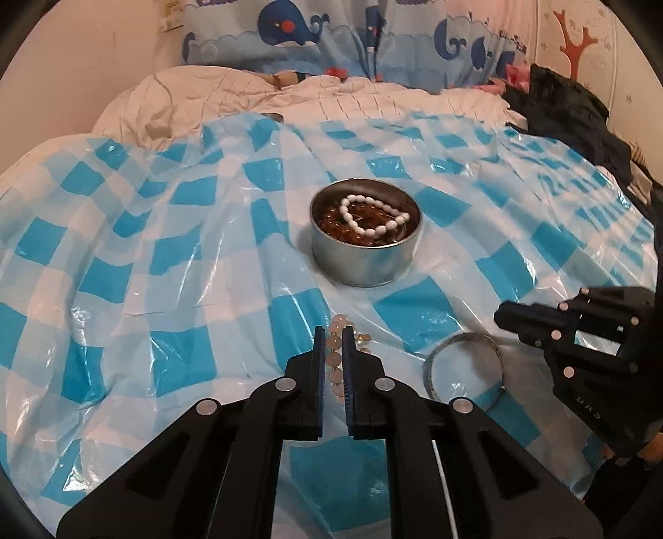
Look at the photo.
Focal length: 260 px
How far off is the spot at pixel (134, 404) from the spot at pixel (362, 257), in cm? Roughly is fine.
22
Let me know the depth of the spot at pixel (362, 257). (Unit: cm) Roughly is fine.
19
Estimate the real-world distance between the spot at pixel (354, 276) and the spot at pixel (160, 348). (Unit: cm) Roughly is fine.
17
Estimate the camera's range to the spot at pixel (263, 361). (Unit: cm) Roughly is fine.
17
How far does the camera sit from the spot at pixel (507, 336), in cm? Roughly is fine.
16
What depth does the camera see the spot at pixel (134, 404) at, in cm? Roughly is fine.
13
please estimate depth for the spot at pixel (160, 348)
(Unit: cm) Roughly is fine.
16
